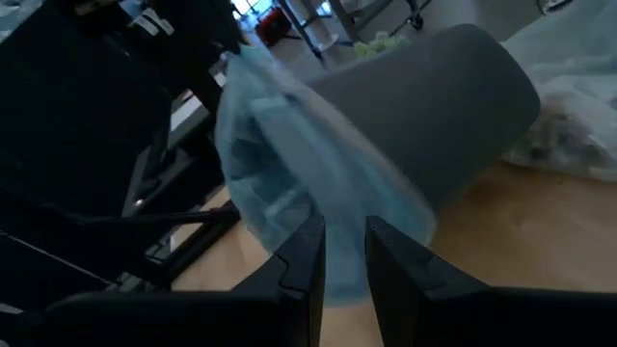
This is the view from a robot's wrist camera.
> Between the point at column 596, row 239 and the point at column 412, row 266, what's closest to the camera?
The point at column 412, row 266.
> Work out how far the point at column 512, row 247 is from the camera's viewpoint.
0.358 metres.
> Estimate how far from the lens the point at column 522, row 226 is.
0.367 metres.
